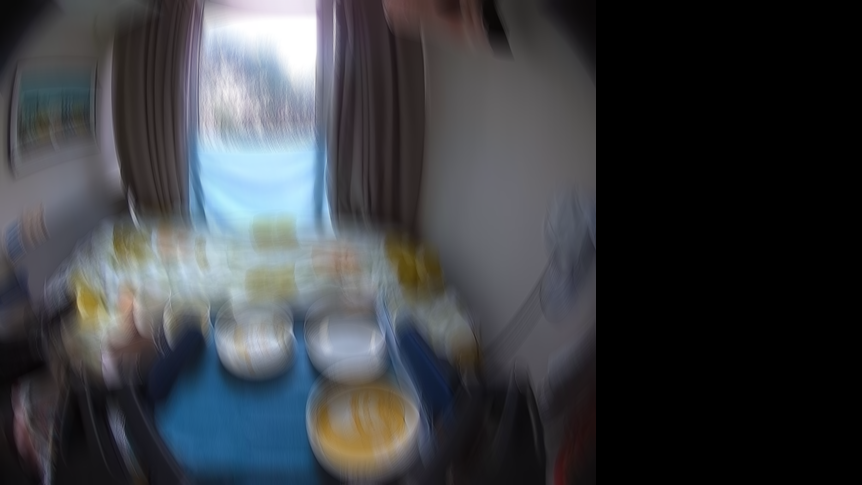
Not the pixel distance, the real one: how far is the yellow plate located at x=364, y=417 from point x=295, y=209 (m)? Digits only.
1.50
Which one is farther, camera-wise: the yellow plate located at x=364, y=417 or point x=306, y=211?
point x=306, y=211
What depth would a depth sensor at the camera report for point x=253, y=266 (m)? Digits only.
1.08
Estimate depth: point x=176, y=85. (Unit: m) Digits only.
1.02
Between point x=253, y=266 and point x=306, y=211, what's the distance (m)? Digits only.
0.77
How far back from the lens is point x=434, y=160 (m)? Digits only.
1.16
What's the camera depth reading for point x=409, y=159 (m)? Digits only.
1.27
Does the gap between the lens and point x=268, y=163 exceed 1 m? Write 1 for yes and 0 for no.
1
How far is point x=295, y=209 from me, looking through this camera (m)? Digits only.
1.67
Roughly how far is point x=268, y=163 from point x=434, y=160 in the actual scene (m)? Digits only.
1.12
